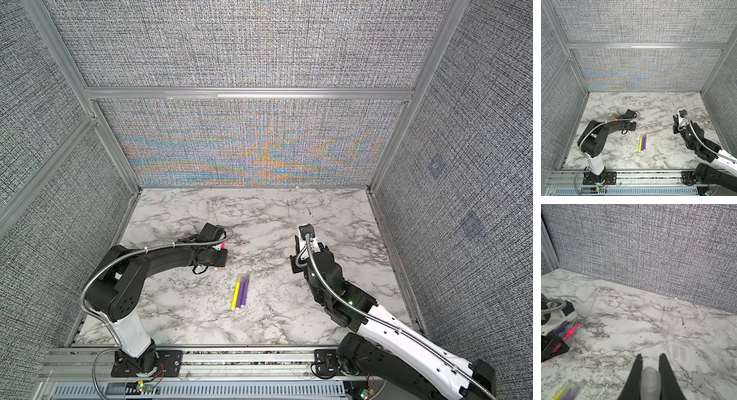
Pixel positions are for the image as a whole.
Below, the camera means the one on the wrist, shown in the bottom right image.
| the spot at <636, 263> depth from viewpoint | 62.3 cm |
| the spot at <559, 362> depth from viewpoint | 35.7 cm |
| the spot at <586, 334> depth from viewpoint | 42.8 cm |
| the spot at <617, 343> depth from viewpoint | 40.3 cm |
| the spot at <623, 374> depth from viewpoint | 33.2 cm |
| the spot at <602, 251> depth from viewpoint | 65.8 cm |
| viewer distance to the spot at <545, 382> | 32.3 cm |
